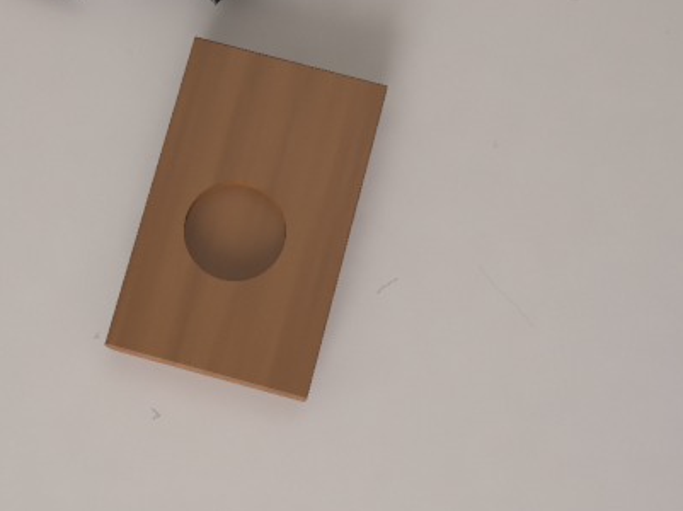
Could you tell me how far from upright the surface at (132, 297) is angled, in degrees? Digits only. 90
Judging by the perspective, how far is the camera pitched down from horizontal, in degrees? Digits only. 79
